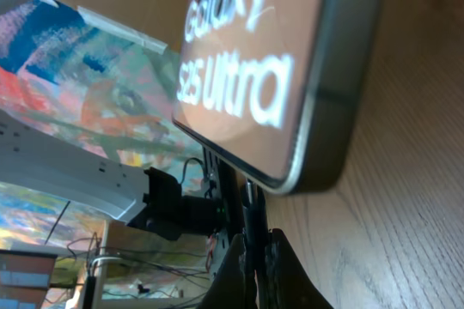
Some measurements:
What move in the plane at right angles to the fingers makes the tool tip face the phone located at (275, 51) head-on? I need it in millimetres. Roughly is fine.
4 right, 67 up

